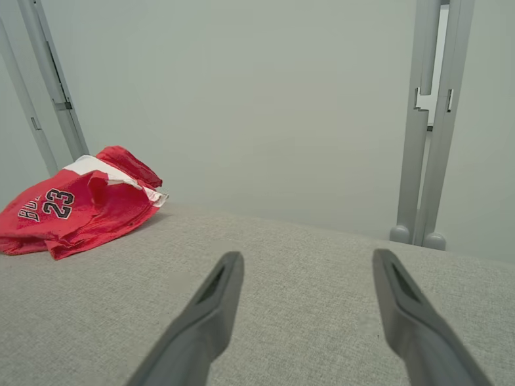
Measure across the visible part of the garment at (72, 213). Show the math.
Real size ≈ 22.3 cm
Opposite edges: (7, 253), (148, 168)
Size in pixels = √((148 - 7)² + (253 - 168)²) = 165 px
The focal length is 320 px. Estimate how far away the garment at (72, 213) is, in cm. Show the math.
Distance from the camera = focal length × real size / size in pixels = 320 × 22.3 / 165 = 43.2 cm
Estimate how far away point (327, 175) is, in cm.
70.4
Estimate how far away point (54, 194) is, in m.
0.415
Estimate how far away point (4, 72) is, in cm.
82.1
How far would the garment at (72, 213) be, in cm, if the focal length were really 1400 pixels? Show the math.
Distance from the camera = focal length × real size / size in pixels = 1400 × 22.3 / 165 = 189.2 cm
